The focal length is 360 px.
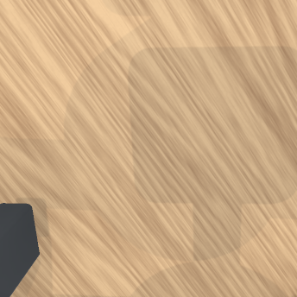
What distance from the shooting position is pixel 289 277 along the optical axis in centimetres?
12.5

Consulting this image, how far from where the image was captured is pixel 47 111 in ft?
0.402

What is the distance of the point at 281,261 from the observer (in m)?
0.124

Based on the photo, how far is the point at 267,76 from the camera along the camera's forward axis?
0.106 meters

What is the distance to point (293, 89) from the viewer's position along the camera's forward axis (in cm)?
10.5

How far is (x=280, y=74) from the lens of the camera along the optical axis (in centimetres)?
10.5

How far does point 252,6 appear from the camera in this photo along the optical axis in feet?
0.330

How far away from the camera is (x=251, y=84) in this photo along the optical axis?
10.7cm
